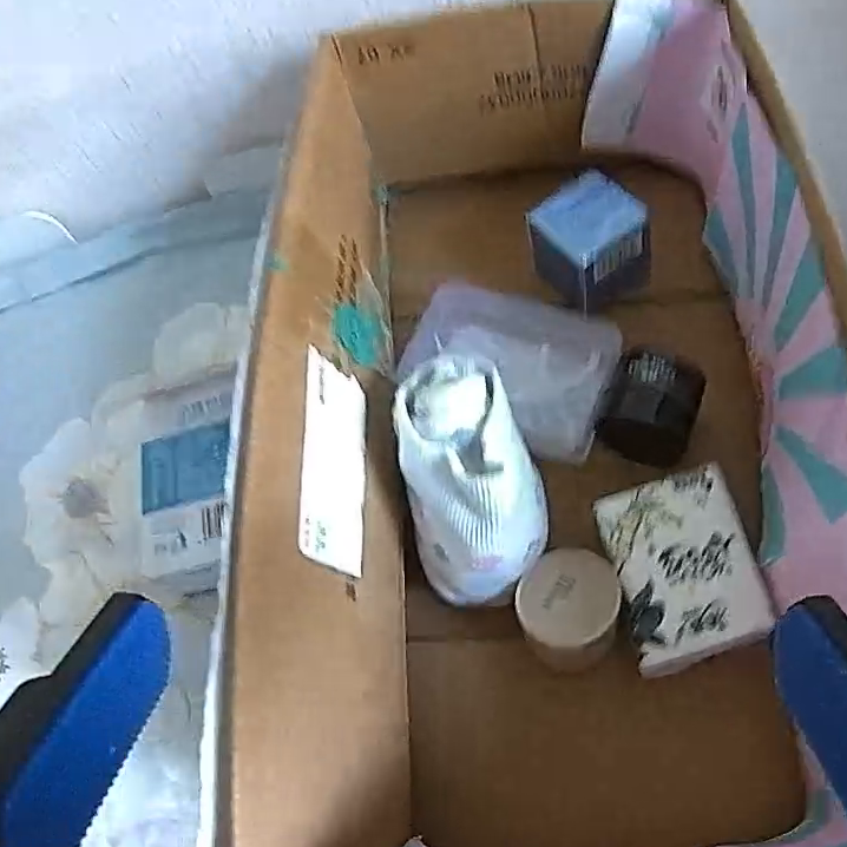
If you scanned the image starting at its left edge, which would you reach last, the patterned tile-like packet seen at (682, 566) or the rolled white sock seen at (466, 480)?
The patterned tile-like packet
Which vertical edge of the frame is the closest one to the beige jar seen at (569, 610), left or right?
Right
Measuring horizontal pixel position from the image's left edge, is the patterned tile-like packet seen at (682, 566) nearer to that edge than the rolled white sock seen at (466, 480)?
No
